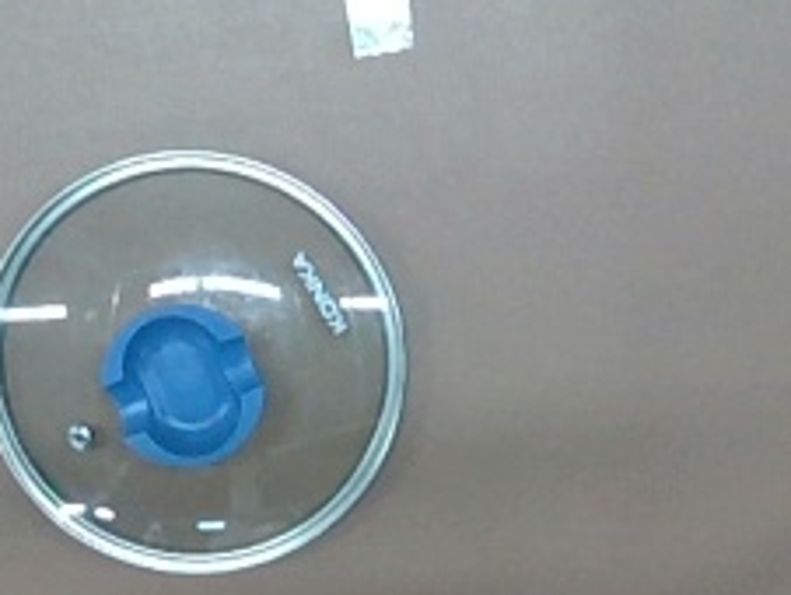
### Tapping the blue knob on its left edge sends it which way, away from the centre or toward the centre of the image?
toward the centre

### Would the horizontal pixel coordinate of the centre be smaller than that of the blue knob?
no

